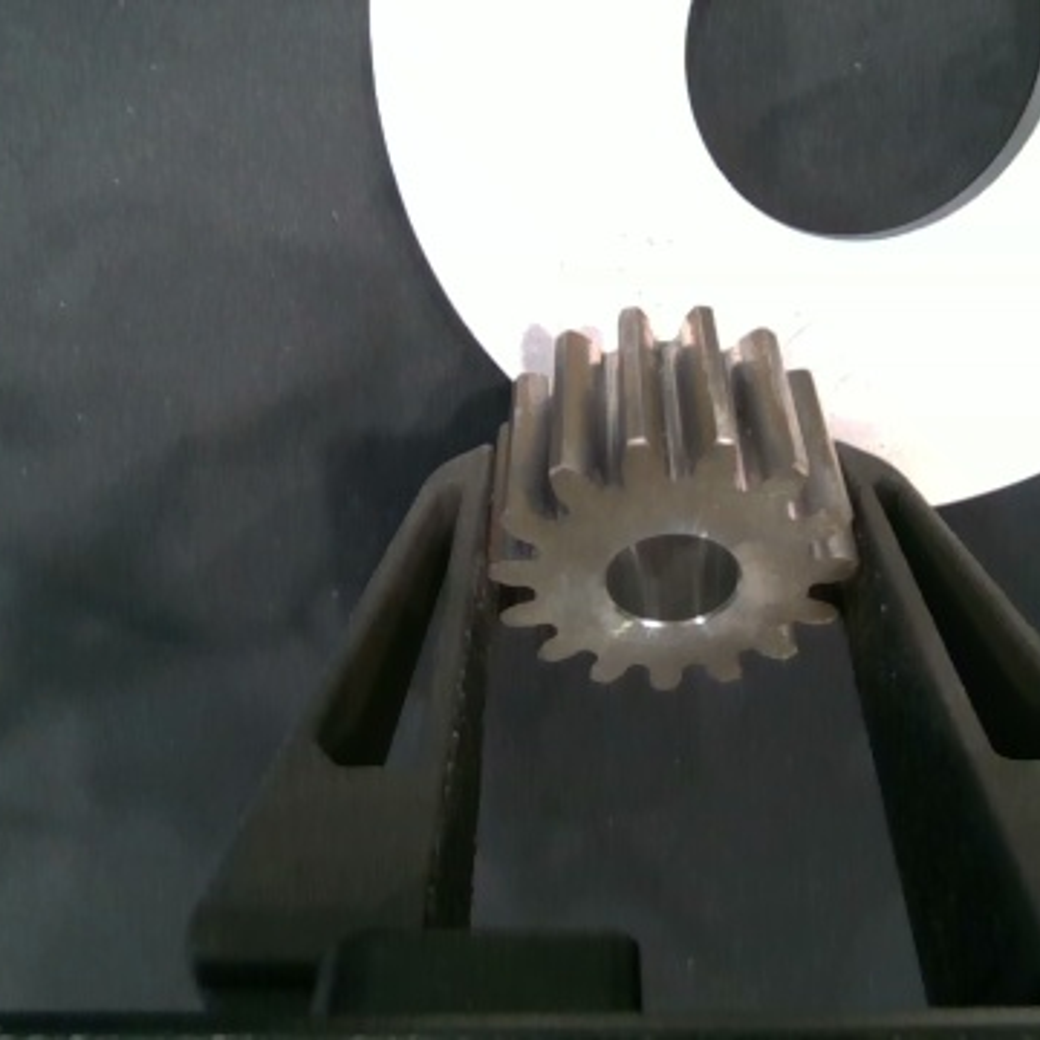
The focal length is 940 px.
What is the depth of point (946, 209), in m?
0.135
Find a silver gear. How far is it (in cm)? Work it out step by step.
Position in the image: (677, 509)
Edge pixels: (498, 499), (845, 499)
Span in the image = 845 - 498 = 347 px
Actual span ~ 3.7 cm
Depth = focal length * actual span / span in the image = 940 * 3.7 / 347 = 10.0 cm
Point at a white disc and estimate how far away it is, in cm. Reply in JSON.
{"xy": [998, 327], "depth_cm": 13.9}
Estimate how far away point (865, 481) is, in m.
0.110
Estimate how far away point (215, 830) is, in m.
0.197
